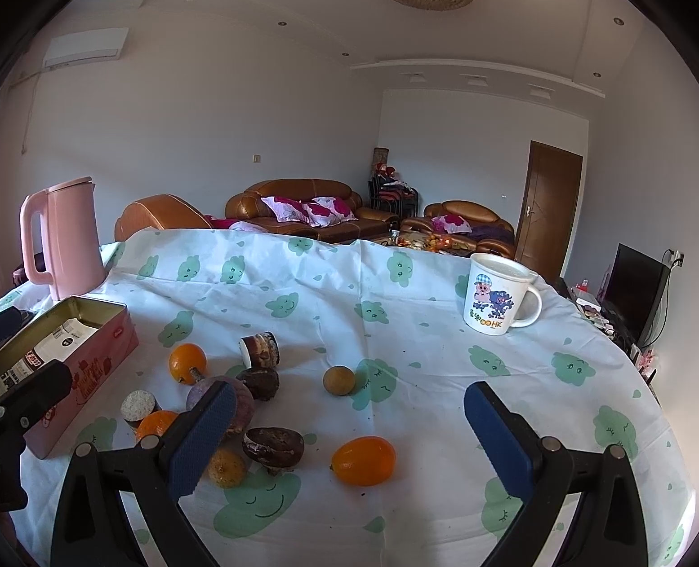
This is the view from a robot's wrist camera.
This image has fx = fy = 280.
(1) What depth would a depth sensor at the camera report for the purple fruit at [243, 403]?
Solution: around 16.5 cm
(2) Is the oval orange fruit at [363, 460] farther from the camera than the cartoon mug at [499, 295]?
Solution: no
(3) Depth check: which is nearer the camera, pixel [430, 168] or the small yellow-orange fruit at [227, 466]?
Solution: the small yellow-orange fruit at [227, 466]
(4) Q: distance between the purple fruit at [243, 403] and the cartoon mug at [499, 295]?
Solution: around 32.0 cm
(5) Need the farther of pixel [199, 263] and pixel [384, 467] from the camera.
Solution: pixel [199, 263]
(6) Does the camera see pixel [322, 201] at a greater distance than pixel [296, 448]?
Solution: yes
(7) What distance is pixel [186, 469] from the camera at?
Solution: around 5.6 cm
